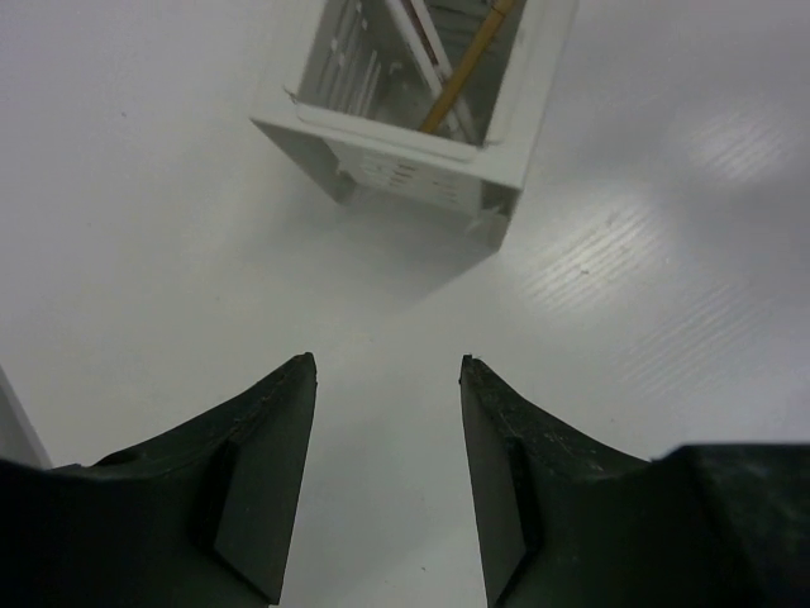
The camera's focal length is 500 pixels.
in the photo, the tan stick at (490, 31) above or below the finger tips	Above.
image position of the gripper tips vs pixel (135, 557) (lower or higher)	Higher.
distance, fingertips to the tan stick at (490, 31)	0.145 metres.
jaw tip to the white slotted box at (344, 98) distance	0.142 metres.
